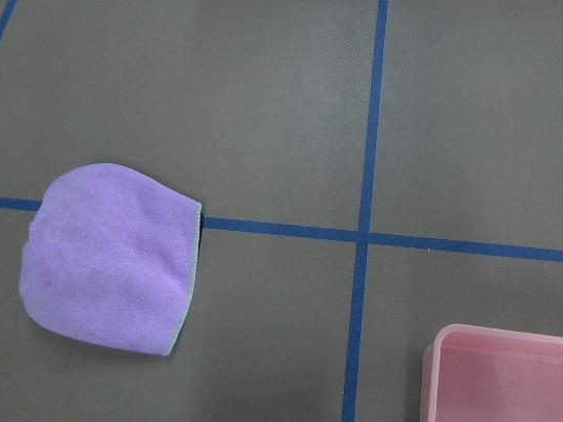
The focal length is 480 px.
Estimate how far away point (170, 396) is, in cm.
38.0
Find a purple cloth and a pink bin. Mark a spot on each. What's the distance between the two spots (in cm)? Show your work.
Purple cloth: at (111, 247), depth ≈ 38.9 cm
Pink bin: at (483, 374), depth ≈ 37.6 cm
Gap across the image ≈ 31.2 cm
Depth gap = 38.9 − 37.6 = 1.3 cm
Distance = √(gap across the image² + depth gap²) = √(31.2² + 1.3²) = 31.2 cm
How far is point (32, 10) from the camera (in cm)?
51.3
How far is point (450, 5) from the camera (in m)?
0.500
